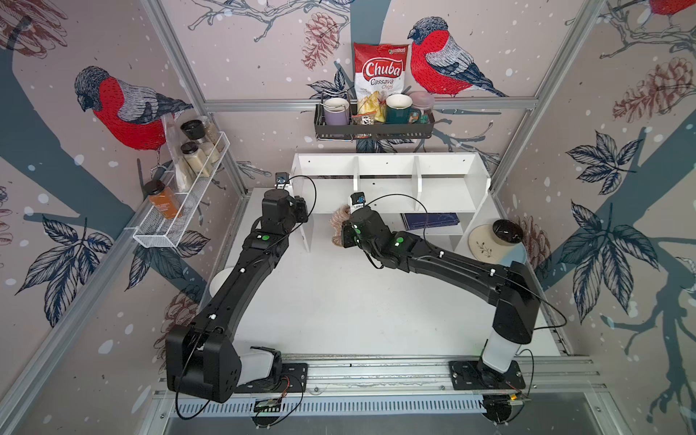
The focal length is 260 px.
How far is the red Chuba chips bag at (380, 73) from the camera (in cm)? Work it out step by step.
Actual span ≈ 16.7 cm
Opposite edges: (354, 73), (405, 73)
Span in pixels = 405 − 354 = 51 px
Distance = focal length × actual span / span in pixels = 260 × 16.7 / 51 = 85.1 cm
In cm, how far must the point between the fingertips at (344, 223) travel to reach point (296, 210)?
16.1
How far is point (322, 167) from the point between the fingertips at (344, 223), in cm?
20.6
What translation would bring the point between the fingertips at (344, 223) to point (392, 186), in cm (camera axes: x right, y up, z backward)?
16.0, 12.1, -8.8
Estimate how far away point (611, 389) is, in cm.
72.6
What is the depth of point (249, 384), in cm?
73.0
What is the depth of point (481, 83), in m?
0.934
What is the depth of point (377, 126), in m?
0.883
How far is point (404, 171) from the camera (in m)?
0.884
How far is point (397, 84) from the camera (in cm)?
85.8
